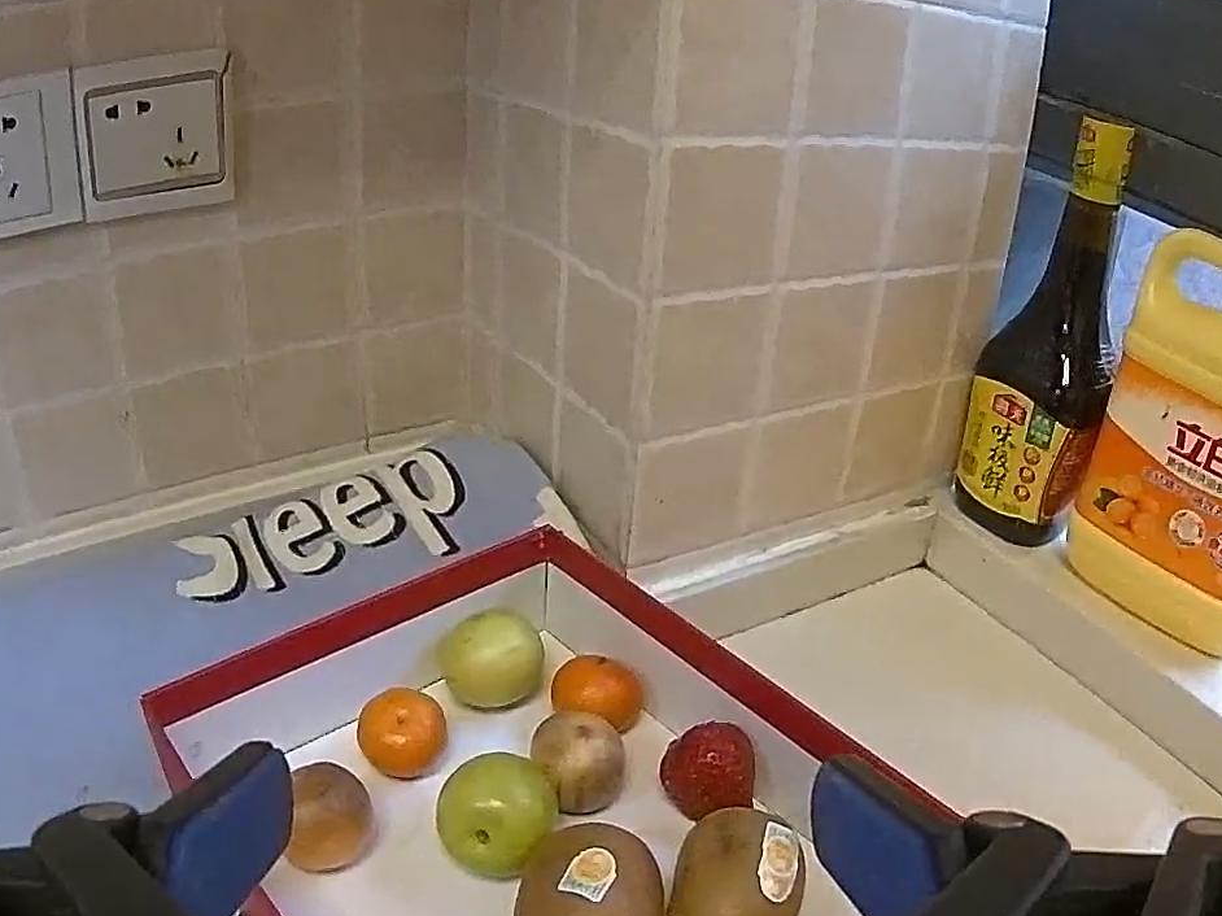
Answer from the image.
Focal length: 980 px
estimated width of the orange fruit at column 404, row 727 (centimetres): 4.0
the green fruit at column 497, row 803 observed depth (centimetres): 36.3
